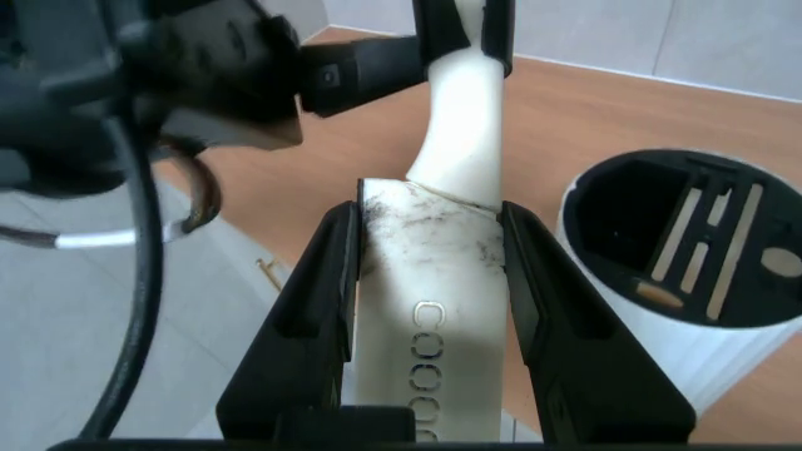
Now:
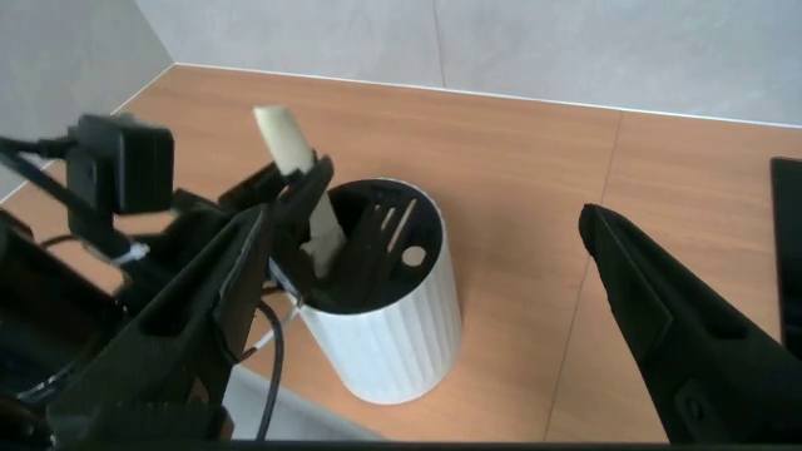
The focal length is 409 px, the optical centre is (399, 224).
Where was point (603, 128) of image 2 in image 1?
out of view
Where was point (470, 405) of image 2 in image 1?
out of view
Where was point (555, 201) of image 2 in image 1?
out of view
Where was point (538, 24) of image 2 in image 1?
out of view
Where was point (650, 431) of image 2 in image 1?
out of view
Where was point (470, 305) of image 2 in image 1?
hidden
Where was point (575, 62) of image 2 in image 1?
out of view
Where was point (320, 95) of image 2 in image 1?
hidden
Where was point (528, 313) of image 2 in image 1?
out of view
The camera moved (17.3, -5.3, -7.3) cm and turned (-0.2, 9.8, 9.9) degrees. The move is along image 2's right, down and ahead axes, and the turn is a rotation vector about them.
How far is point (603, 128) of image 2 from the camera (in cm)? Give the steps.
Same point in image 1: out of view, so can't triangulate
Depth ≈ 65.3 cm
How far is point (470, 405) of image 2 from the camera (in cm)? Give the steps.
Same point in image 1: out of view, so can't triangulate
Depth ≈ 44.6 cm
